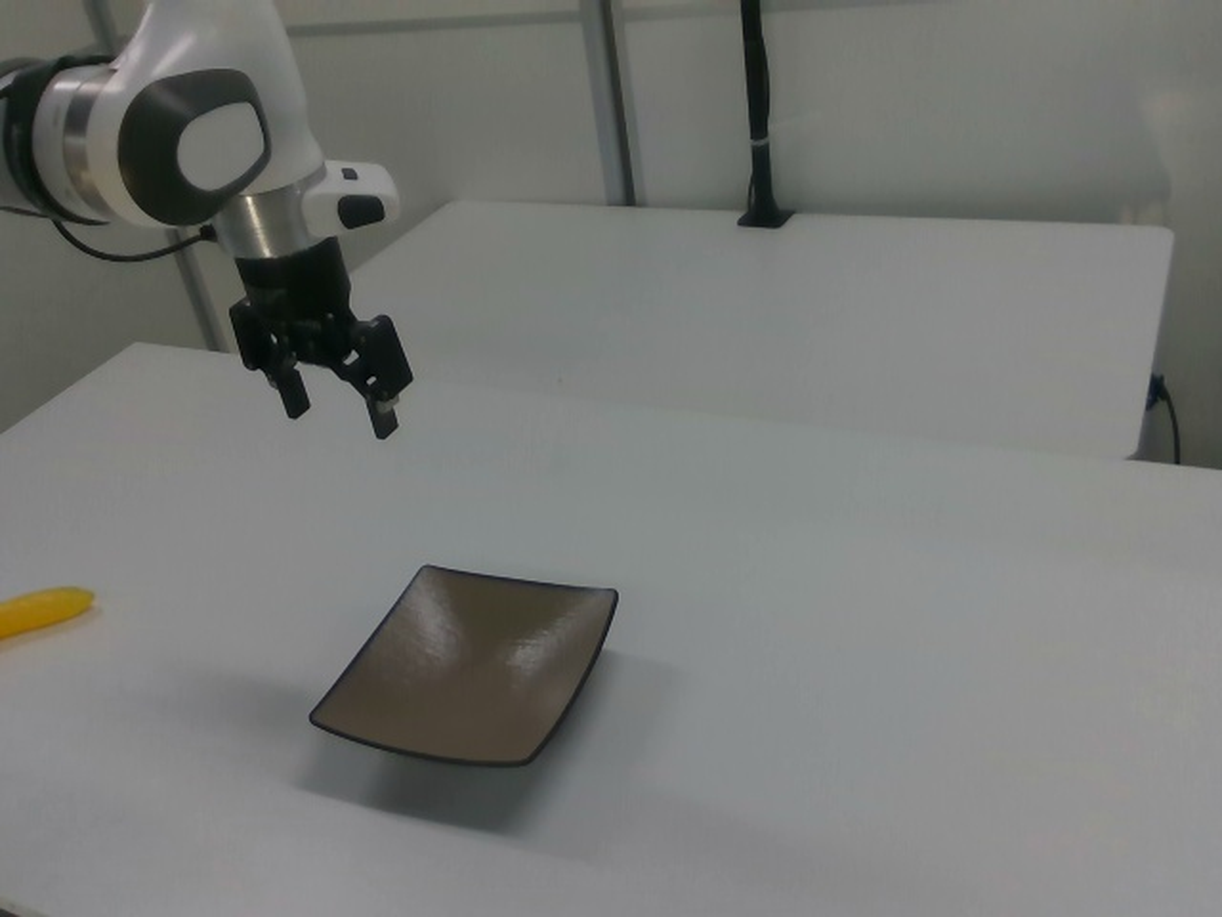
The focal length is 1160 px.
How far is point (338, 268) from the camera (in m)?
0.855
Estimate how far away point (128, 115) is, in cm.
67.2
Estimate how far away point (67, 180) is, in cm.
70.1
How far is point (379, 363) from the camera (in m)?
0.861
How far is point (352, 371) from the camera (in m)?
0.882
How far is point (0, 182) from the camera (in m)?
0.721
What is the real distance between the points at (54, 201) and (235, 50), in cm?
14.7
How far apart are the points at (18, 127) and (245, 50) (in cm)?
14.4
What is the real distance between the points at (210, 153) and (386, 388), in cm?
22.8
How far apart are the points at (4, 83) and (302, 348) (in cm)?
26.8
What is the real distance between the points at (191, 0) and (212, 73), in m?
0.046
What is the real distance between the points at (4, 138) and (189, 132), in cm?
12.3
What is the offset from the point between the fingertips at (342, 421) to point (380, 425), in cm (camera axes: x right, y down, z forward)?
3.8, 0.4, -3.4
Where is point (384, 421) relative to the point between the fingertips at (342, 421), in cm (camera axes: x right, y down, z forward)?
4.2, 0.1, -3.8
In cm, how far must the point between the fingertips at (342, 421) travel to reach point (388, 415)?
6.0
